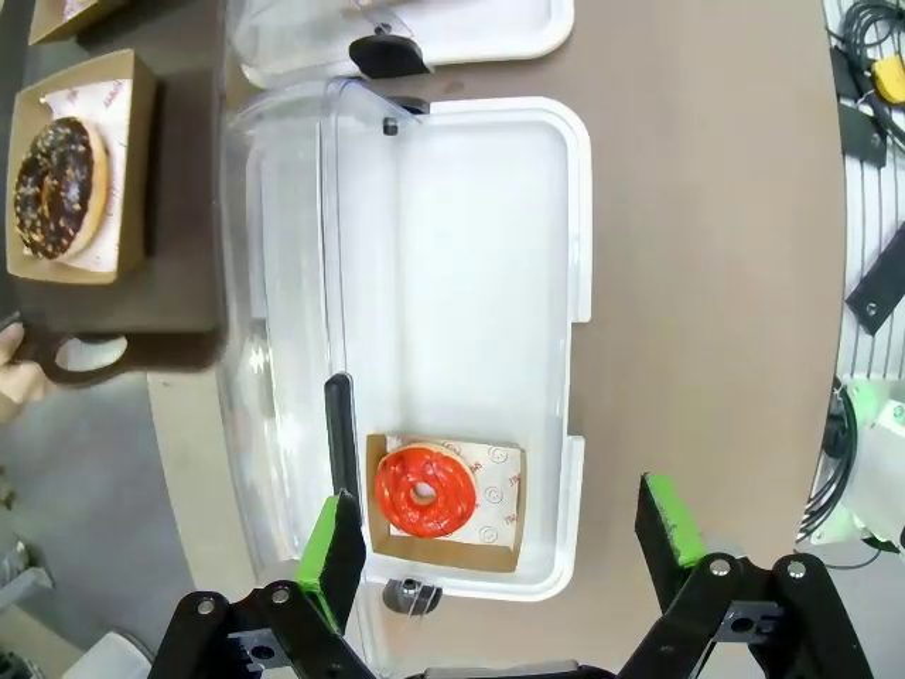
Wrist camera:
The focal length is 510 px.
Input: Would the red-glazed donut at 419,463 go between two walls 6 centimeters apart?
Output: no
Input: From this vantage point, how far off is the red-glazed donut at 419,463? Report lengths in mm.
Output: 441 millimeters
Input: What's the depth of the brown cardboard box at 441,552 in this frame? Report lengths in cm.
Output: 46.7 centimeters
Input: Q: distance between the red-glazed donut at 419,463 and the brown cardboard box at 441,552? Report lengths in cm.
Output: 10.1 centimeters
